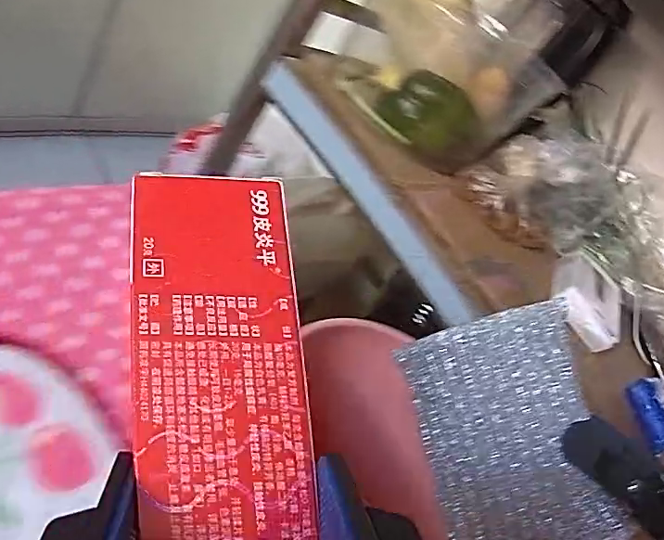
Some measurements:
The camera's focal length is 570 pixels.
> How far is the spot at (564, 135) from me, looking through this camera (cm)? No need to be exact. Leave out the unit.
58
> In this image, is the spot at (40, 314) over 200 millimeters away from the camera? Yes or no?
yes
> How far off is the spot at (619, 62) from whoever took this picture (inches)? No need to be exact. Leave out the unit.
28
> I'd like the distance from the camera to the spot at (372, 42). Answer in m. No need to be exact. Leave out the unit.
0.57
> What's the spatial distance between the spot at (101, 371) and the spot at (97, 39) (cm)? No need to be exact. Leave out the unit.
87
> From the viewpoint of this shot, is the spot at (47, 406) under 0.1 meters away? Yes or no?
no
